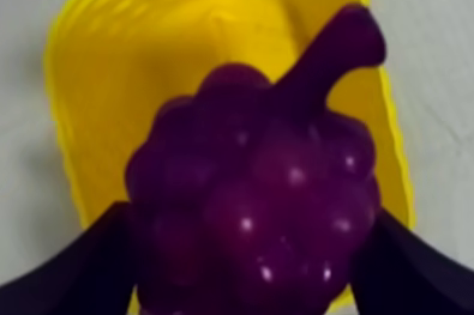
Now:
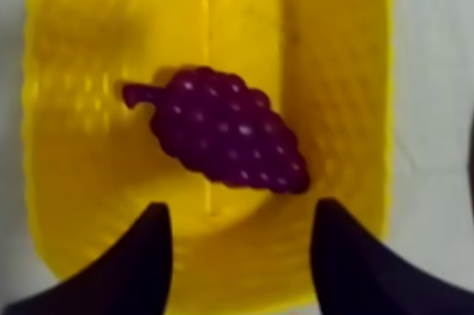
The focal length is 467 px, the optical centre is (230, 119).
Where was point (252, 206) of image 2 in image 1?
hidden
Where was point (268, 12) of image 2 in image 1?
[275, 24]
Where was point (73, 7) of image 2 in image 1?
[94, 74]
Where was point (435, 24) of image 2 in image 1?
out of view
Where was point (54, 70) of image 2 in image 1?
[91, 134]
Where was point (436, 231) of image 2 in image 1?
out of view
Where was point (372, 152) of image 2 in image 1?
[385, 144]
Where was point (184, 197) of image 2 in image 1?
hidden
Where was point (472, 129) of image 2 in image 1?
out of view
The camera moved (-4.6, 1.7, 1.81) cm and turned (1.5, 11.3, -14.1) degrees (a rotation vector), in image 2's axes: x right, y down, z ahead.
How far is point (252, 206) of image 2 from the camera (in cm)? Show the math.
Match in image 1: hidden, so can't triangulate
Estimated depth: about 34.1 cm
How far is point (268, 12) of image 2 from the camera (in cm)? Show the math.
Match in image 1: (275, 24)
Lens distortion: small
With the camera's turn undone = (275, 24) rotated by (-1.5, -11.3, 14.1) degrees = (204, 39)
Disparity in x = 204 - 268 = -64 px
Pixels from centre = 204 - 230 = -26 px
Depth = (focal length * move right - pixels from centre * move ahead) / disparity = (467 * (-4.6) - (-26) * 1.81) / (-64) = (-2148.2 - (-47.06)) / (-64) = -2101.14 / (-64) = 32.8 cm
